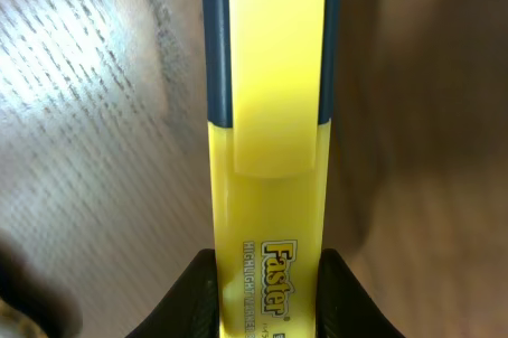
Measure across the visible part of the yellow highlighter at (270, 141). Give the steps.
Real span: about 2.3 cm
Opposite edges: (209, 141), (328, 141)
Apparent span = 328 - 209 = 119 px
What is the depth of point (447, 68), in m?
0.104
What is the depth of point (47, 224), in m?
0.123
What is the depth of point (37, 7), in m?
0.094
